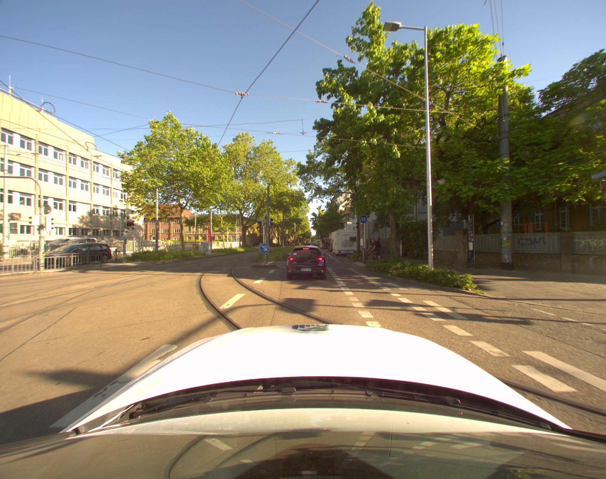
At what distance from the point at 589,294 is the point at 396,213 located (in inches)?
264

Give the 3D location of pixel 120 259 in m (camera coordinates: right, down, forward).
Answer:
(-15.21, 1.76, 18.53)

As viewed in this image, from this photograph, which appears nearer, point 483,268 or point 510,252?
point 510,252

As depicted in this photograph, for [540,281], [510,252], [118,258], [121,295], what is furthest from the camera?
[118,258]

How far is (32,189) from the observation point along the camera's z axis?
38.3 metres

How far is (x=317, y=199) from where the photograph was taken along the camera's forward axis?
2382 centimetres

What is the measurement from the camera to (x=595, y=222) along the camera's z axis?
17.9 m

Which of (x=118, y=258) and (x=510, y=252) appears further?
(x=118, y=258)

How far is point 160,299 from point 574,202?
15.0 metres

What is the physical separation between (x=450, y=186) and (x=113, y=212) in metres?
75.3

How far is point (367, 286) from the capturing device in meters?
8.19

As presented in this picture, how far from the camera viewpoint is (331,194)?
20575 millimetres

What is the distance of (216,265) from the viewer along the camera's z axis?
656 inches

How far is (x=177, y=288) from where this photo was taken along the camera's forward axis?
777cm

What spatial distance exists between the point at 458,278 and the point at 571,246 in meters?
6.65

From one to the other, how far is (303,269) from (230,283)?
9.56 ft

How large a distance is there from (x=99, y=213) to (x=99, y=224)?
8.39 feet

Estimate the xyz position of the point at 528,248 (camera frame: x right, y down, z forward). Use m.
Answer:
(10.53, 0.48, 10.81)

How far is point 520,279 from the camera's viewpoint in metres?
8.66

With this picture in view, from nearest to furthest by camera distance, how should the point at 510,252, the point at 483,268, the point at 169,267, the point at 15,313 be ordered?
the point at 15,313 → the point at 510,252 → the point at 483,268 → the point at 169,267

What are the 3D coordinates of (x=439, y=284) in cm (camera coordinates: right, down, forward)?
(464, 161, 794)

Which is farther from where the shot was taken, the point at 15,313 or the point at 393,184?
the point at 393,184

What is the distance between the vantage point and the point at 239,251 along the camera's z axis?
36072mm
